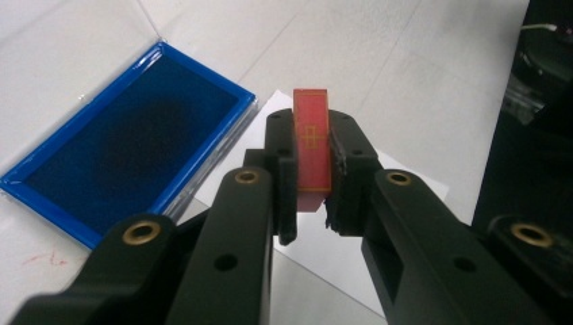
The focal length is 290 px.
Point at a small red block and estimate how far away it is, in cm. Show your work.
Location: (311, 145)
Opposite edges: (310, 89), (314, 209)
Span in the image = sqrt((314 - 310)^2 + (209 - 89)^2) = 120 px
Actual span ≈ 4.4 cm
Depth = focal length * actual span / span in the image = 290 * 4.4 / 120 = 10.6 cm
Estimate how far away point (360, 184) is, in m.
0.085
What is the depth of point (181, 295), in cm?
4.7
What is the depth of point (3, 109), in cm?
19.2
